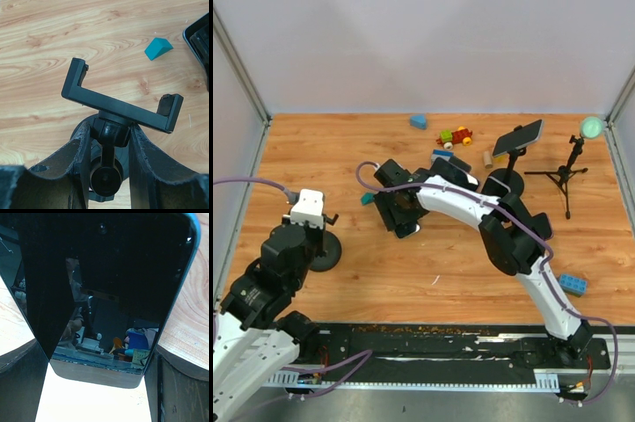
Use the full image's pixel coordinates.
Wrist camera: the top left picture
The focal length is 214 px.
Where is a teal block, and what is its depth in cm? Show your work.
Pixel: (158, 48)
Opposite edges: (145, 54), (168, 40)
Size in the image = √((168 − 145)² + (54 − 40)²) = 27 px
Real size ≈ 4.8 cm
Depth = focal length × real size / size in the image = 214 × 4.8 / 27 = 38.0 cm
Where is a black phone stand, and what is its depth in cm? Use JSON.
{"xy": [121, 109], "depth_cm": 12.6}
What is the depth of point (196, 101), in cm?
35.8
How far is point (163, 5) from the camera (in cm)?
43.8
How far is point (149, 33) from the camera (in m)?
0.420
